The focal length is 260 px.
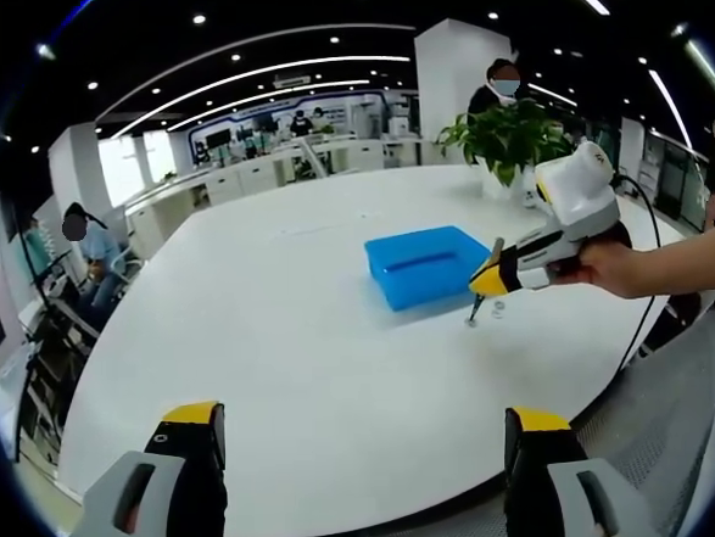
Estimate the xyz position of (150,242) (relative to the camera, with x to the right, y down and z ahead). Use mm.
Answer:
(-2458, -337, 2322)

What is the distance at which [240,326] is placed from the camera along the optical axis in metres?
0.347

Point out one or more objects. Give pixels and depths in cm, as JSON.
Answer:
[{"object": "loose washer", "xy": [500, 307], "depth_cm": 32.0}, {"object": "potted plant", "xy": [512, 138], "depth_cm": 51.8}]

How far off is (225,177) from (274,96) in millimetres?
3666

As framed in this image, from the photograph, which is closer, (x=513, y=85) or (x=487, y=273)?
(x=487, y=273)

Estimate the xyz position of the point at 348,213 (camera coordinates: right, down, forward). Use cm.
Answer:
(-2.3, -14.5, 67.2)

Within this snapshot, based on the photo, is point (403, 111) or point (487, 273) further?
point (403, 111)

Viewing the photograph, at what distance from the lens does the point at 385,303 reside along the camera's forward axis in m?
0.357

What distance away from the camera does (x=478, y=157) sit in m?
0.680

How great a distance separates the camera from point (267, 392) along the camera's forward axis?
251mm

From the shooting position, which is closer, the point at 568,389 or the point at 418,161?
the point at 568,389

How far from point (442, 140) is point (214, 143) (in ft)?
16.355

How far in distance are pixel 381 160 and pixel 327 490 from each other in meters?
2.852

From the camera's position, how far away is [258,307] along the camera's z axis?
0.381 metres

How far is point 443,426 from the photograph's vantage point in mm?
198

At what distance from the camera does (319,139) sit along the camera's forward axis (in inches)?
172.66

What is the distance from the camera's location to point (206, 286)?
45.4 centimetres

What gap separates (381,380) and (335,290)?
0.177 meters
